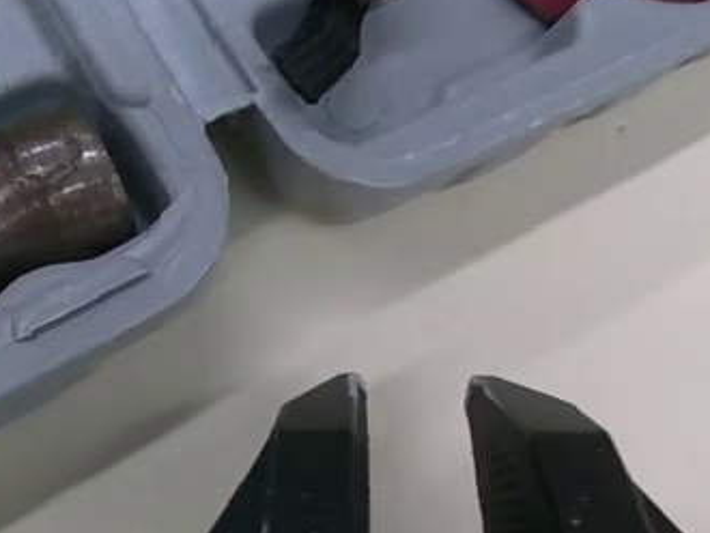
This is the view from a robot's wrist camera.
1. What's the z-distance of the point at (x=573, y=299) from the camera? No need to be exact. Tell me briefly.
That's 130 mm.
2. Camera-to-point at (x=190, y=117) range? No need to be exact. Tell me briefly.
The point at (x=190, y=117) sits about 107 mm away.
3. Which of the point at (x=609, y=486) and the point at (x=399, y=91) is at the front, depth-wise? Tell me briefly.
The point at (x=609, y=486) is nearer.
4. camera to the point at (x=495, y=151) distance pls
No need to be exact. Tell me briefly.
Looks like 120 mm.
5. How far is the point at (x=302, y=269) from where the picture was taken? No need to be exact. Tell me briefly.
122 mm from the camera.
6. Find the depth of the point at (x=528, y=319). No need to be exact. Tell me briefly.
That's 127 mm.
